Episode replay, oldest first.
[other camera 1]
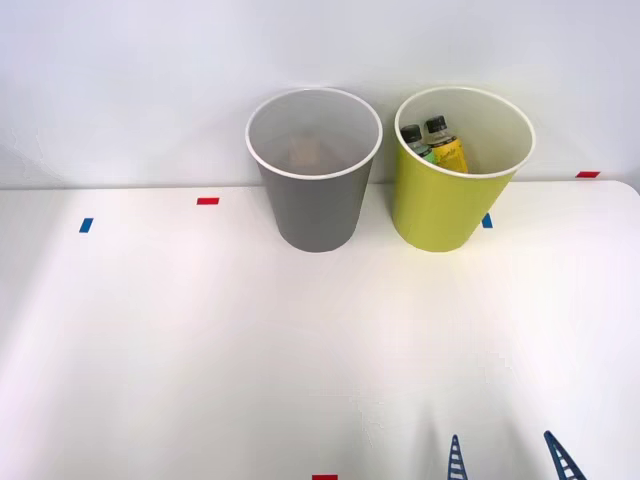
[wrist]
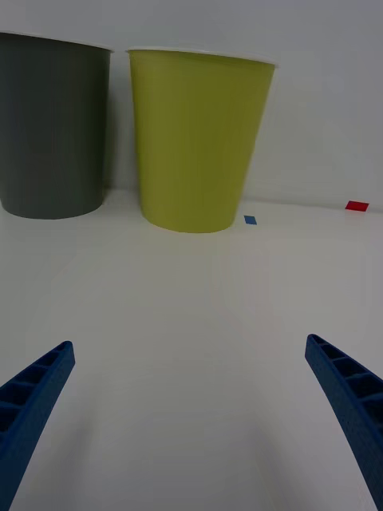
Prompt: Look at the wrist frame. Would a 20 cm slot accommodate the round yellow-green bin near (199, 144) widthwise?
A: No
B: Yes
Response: B

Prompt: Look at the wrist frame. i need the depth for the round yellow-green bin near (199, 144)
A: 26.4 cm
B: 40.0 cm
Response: B

